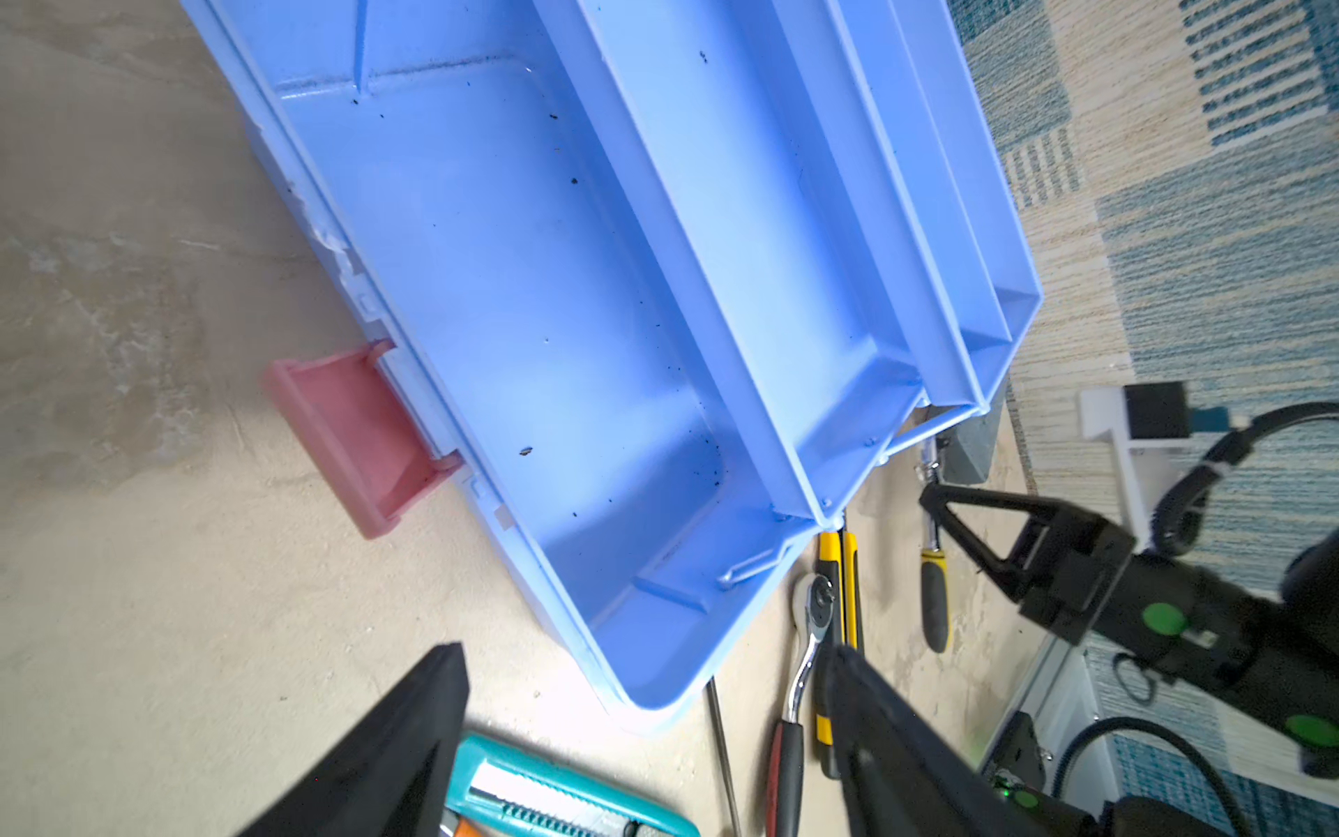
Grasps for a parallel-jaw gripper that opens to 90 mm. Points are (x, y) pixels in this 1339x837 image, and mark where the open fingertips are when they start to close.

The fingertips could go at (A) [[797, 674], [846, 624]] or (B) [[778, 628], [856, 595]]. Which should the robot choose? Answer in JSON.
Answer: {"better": "B", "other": "slips"}

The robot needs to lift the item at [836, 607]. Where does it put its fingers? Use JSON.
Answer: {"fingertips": [[778, 616], [856, 598]]}

